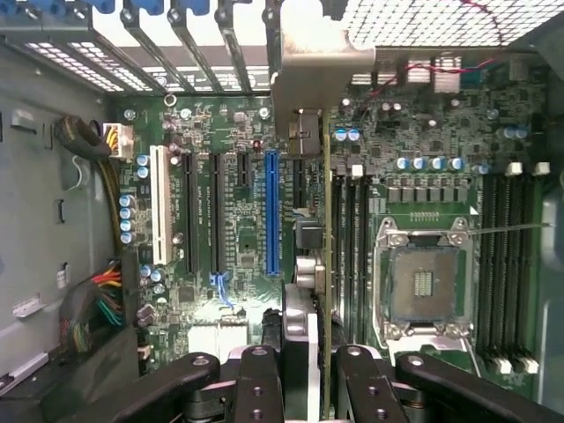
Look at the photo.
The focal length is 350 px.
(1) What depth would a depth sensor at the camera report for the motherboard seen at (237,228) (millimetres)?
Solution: 263
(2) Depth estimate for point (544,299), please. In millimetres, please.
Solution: 263
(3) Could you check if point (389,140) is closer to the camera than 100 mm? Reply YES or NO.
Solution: NO
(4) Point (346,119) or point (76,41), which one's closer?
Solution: point (76,41)
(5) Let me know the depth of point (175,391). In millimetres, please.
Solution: 87
